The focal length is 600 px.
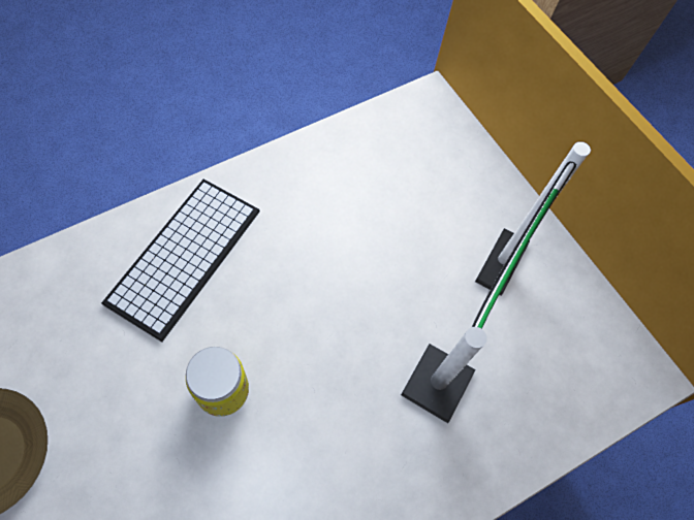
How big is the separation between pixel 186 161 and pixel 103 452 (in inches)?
49.64

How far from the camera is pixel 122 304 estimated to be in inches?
39.56

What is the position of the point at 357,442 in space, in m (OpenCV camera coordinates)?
(0.017, 0.290, 0.951)

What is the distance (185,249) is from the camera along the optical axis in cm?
106.1

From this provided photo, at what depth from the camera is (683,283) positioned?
0.947 metres

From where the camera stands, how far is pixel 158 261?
1.044 m

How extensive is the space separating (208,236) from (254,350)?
229mm

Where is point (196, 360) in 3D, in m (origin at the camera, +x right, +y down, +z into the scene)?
(-0.224, 0.150, 0.877)

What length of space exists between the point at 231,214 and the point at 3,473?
21.98 inches

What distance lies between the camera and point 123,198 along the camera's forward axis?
75.47 inches

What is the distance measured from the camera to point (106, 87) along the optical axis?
2.108 m

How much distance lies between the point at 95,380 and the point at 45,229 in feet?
3.551

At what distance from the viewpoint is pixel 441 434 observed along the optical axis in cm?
96.5

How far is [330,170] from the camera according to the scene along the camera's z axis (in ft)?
3.833

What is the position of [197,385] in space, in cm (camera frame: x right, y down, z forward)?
(-21.9, 18.4, 86.2)

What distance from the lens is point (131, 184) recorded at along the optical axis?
1942 millimetres
